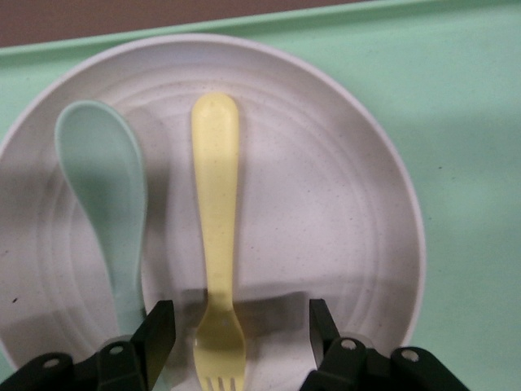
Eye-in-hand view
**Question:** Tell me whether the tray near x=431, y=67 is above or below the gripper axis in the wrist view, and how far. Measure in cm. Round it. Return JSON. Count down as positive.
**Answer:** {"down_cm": -12}

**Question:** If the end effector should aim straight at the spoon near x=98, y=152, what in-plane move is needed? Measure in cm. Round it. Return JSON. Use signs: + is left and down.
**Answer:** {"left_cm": 6, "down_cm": -8}

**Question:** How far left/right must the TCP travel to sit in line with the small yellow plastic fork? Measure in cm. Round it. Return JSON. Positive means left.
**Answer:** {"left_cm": 1}

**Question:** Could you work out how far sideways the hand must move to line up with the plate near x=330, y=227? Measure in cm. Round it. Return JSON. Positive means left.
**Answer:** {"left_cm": -4}

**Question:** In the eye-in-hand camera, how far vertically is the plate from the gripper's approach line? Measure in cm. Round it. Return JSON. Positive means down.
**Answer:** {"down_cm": -4}

